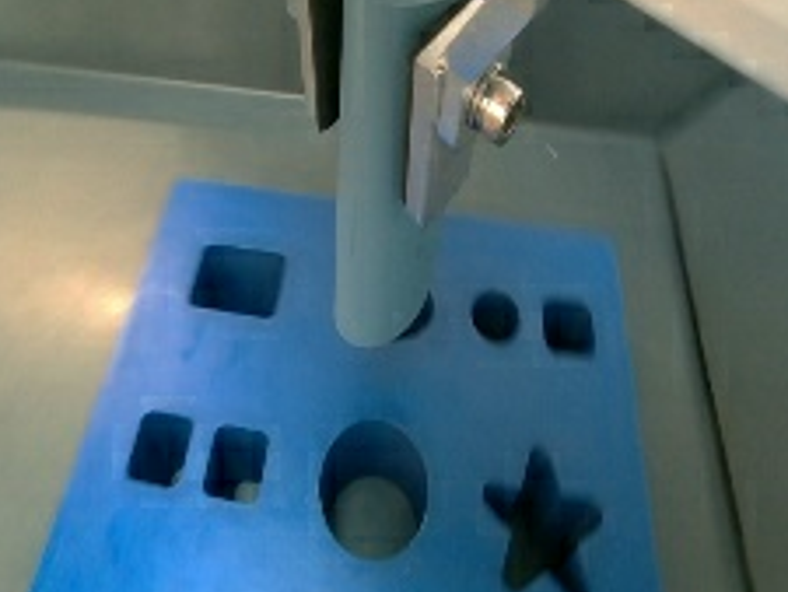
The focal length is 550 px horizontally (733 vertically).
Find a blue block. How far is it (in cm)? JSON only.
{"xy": [190, 548], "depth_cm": 20.8}
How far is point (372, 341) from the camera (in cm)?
19.3
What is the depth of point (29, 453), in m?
0.28
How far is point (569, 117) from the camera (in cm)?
37.8
